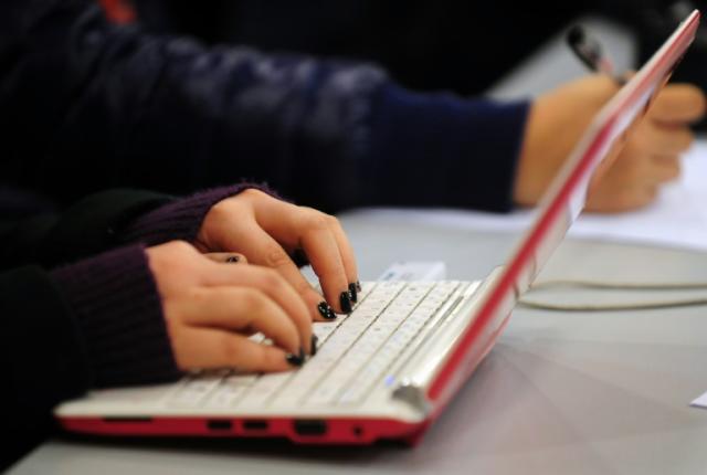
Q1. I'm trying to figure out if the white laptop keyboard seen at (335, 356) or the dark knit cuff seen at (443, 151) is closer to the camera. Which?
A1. the white laptop keyboard

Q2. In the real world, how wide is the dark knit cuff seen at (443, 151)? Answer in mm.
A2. about 79 mm

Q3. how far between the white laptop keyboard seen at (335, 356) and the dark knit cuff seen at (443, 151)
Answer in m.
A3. about 0.383 m

